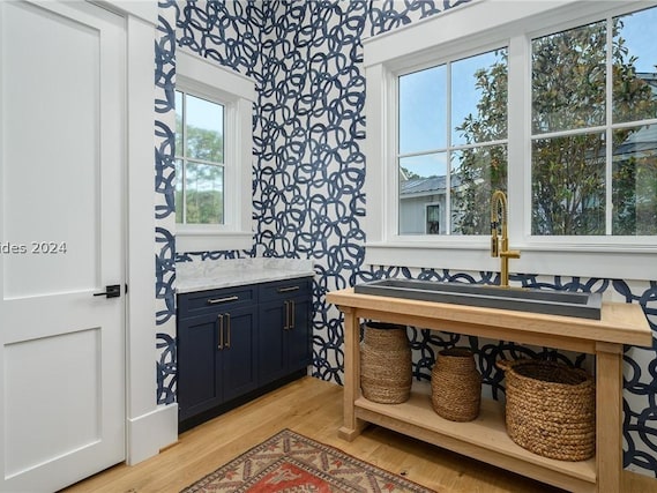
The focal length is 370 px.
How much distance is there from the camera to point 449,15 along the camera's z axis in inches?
87.9

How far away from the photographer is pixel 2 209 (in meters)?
1.53

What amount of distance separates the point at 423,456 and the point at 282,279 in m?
1.45

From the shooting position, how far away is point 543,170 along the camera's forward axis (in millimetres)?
2069

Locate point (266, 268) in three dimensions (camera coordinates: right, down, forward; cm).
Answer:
(-54, 19, 323)

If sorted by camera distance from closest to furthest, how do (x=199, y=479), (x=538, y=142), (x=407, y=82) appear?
(x=199, y=479) < (x=538, y=142) < (x=407, y=82)

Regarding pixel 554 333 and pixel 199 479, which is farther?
pixel 199 479

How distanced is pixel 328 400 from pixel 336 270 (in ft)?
3.05

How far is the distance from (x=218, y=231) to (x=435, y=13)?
84.3 inches

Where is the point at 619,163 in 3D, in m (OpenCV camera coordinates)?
(1.50, -0.43, 1.87)

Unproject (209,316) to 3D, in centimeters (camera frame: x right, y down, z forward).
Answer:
(-73, 43, 228)

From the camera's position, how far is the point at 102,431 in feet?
5.93

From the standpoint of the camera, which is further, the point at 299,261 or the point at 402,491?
the point at 299,261

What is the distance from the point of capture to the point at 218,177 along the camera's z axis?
307cm

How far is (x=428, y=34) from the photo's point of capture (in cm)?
232

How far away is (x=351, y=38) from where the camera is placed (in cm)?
271

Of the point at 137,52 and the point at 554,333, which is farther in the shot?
the point at 137,52

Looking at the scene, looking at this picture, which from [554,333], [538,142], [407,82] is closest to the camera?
[554,333]

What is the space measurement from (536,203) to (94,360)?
2465 millimetres

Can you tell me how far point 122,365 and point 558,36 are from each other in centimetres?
291

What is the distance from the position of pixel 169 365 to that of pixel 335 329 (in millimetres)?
1242

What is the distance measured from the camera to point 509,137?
6.95 feet

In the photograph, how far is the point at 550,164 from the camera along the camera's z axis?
2.05 m
